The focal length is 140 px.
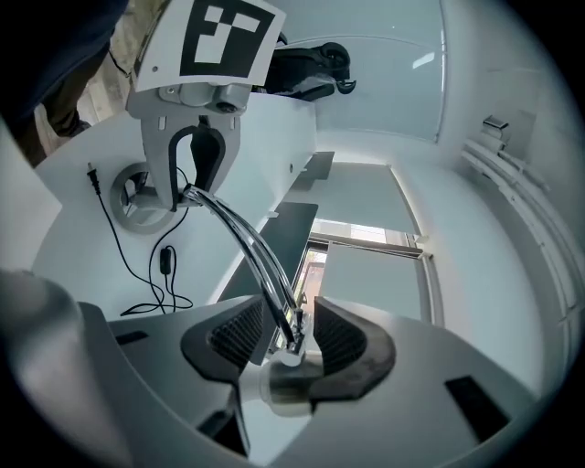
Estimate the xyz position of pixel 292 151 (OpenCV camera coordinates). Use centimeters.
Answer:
(1.2, -60.8, 95.9)

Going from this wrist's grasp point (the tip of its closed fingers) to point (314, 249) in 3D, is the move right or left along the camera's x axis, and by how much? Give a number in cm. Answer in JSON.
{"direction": "right", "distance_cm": 17.6}

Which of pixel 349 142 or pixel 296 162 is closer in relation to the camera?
pixel 296 162

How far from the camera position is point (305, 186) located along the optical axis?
1.287 metres

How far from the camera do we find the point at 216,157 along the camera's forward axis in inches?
5.29

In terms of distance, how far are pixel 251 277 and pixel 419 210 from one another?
1.249 m

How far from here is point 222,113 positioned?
0.320 feet

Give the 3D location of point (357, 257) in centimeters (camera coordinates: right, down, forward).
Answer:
(40.4, 15.6, 78.6)

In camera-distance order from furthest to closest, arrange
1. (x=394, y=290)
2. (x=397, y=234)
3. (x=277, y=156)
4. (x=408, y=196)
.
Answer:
1. (x=408, y=196)
2. (x=397, y=234)
3. (x=277, y=156)
4. (x=394, y=290)

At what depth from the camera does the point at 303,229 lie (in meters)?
0.641

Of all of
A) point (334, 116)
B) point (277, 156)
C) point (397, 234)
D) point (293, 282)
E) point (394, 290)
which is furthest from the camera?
point (334, 116)

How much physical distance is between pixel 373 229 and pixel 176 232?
1029 mm

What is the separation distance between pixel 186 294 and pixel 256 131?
712 millimetres

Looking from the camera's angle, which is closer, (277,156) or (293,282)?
(293,282)

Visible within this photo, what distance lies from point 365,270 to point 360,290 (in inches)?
5.02

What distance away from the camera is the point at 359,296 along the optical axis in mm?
631

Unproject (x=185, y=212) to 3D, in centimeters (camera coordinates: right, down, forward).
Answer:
(-29.5, -5.3, 32.7)

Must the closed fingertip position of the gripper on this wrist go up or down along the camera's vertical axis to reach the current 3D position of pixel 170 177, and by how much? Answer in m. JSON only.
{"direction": "up", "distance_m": 0.104}

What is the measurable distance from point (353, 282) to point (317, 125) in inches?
73.60

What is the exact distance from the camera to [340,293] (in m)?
0.660

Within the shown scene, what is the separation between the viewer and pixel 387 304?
573 mm

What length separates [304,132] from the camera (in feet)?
3.798

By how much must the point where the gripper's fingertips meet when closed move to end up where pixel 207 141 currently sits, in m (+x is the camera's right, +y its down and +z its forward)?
(-0.091, -0.158, 0.023)

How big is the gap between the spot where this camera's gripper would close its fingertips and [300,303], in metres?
0.977

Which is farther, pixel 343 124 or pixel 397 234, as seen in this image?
pixel 343 124

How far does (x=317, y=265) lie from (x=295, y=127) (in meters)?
1.161

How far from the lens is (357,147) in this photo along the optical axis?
155.3 centimetres
